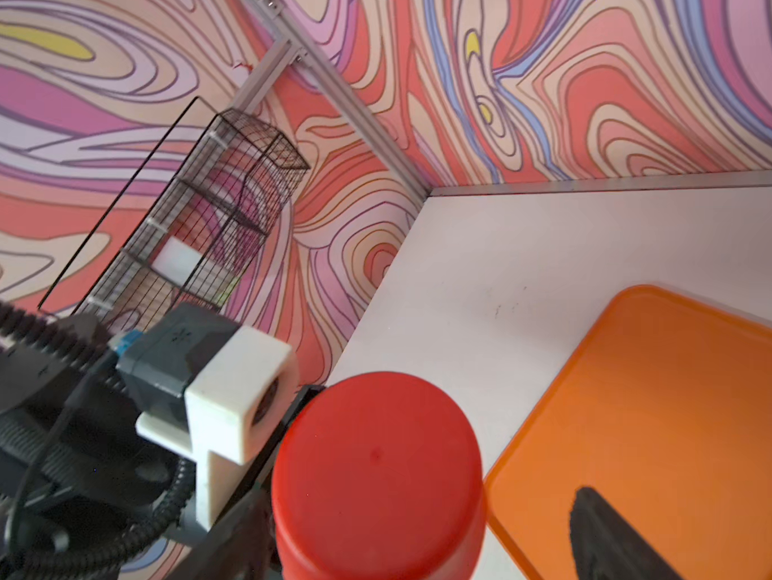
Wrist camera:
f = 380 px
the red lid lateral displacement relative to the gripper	left 1.3 cm
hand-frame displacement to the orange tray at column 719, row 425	right 26.6 cm; down 16.5 cm; forward 19.8 cm
